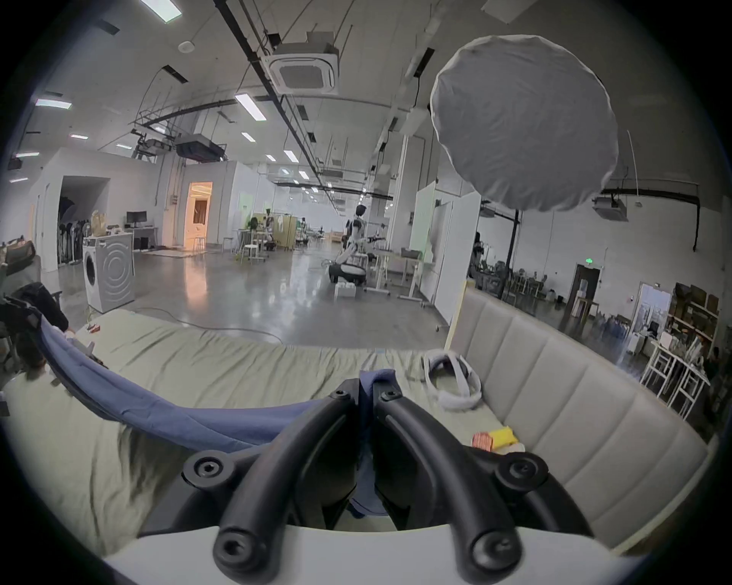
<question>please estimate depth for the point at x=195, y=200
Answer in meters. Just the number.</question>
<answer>5.186</answer>
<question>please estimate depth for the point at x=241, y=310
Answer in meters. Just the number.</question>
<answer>2.292</answer>
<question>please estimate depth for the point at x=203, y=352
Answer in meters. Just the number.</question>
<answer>0.680</answer>
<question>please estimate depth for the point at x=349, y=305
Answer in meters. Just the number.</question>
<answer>3.054</answer>
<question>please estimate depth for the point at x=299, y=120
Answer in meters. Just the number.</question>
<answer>5.033</answer>
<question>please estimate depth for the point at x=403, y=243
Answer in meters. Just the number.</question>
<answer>5.396</answer>
